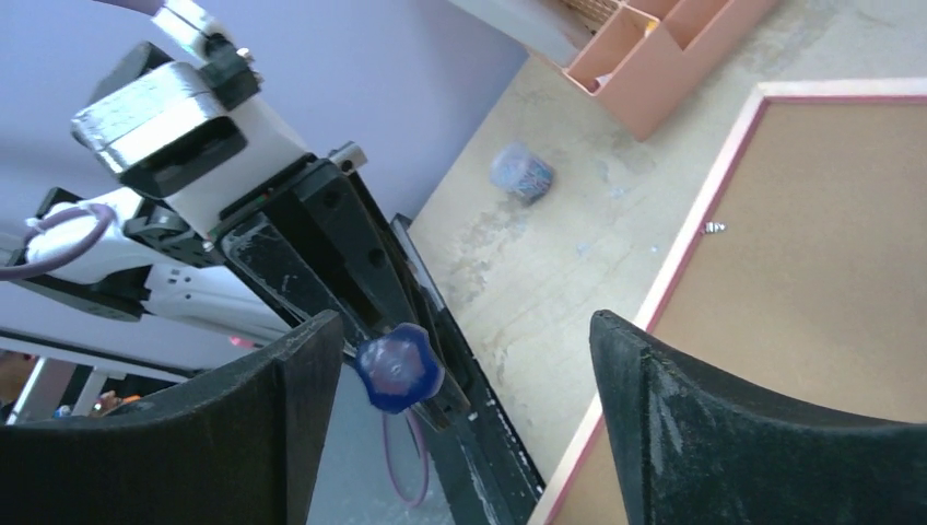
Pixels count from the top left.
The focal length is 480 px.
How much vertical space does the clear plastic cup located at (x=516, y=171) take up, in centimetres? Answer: 5.5 centimetres
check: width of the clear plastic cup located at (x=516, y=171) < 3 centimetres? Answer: no
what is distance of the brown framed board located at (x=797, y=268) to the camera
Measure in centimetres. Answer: 33.9 centimetres
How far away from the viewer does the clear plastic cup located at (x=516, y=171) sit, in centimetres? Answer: 56.6 centimetres
